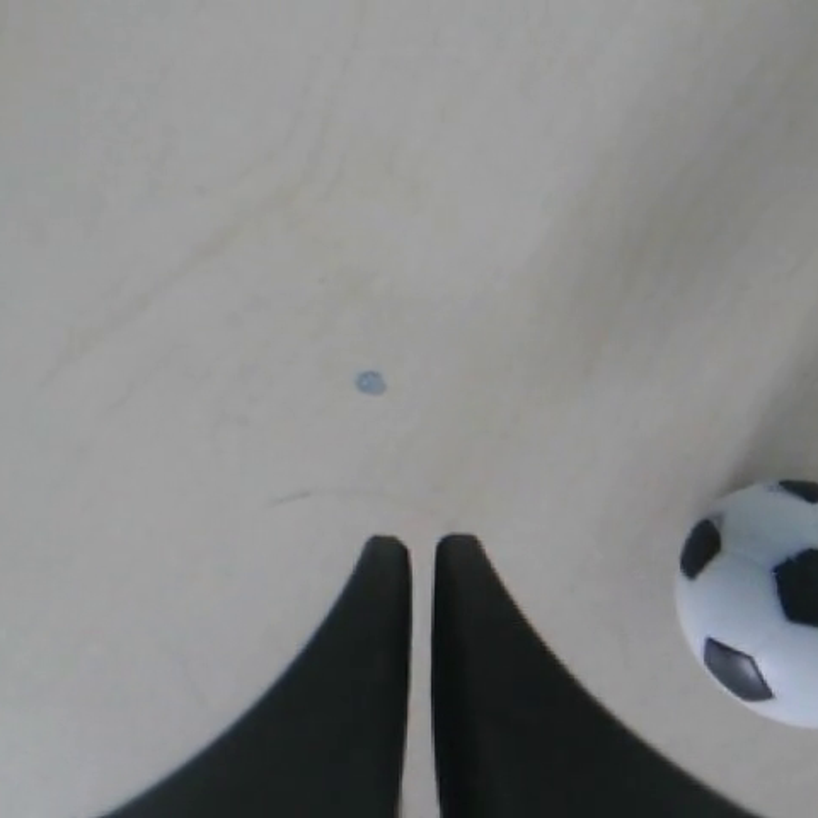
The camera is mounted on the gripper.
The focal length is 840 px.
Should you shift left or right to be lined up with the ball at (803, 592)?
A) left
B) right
B) right
